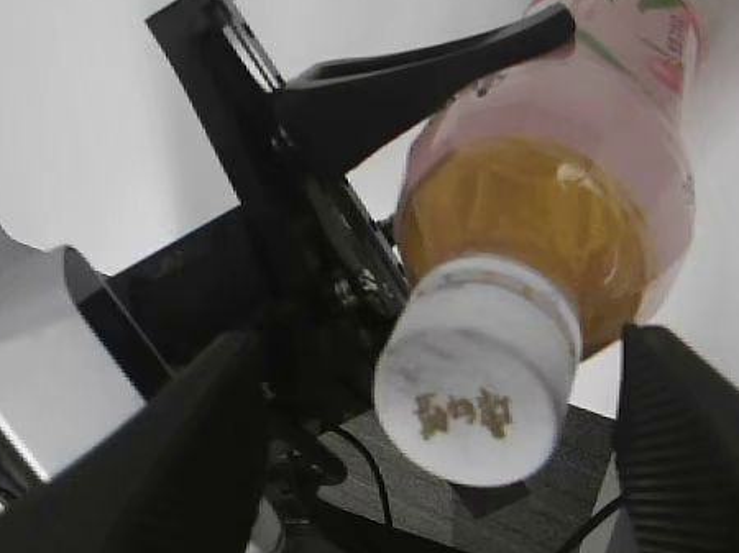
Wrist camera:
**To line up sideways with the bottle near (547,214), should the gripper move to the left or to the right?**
right

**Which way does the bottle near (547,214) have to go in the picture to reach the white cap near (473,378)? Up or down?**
down

